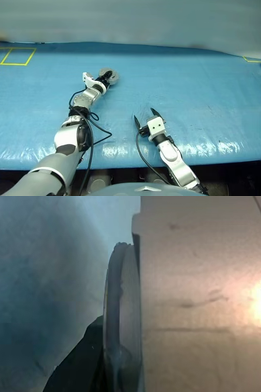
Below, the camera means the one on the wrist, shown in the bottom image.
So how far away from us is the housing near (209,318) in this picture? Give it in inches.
The depth is 2.2 inches.
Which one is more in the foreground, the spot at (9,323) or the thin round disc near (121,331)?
Pretty sure it's the thin round disc near (121,331).
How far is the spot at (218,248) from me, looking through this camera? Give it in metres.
I'd estimate 0.061 metres.
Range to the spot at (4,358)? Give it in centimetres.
10.8 centimetres or so.
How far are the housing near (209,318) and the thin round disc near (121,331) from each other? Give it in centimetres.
That's roughly 2.4 centimetres.
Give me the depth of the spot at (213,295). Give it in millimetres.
Approximately 57 millimetres.
